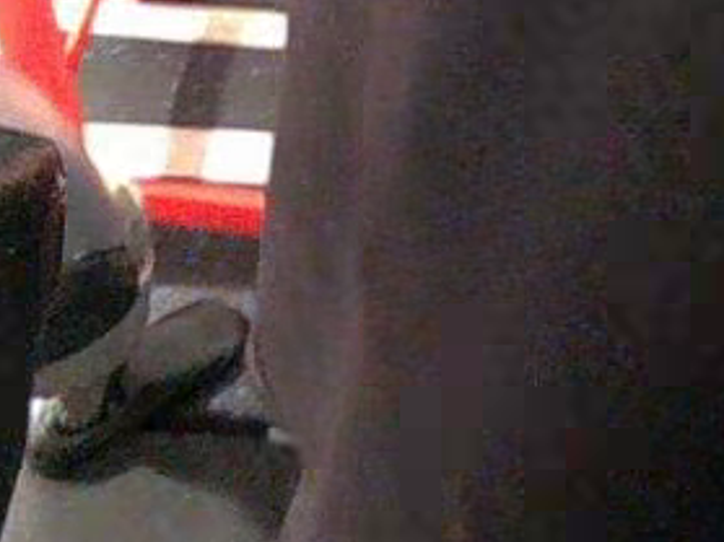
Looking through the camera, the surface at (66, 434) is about 0.801 meters away.
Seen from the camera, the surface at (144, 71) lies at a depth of 0.877 meters.
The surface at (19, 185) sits 0.090 meters from the camera.
